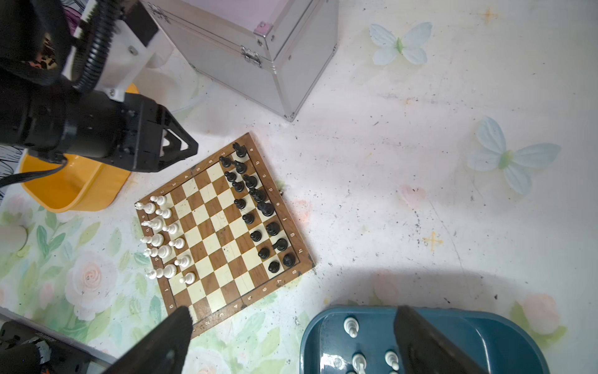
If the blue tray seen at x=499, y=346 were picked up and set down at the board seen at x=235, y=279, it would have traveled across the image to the left.
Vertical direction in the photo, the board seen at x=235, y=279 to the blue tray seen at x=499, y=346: down.
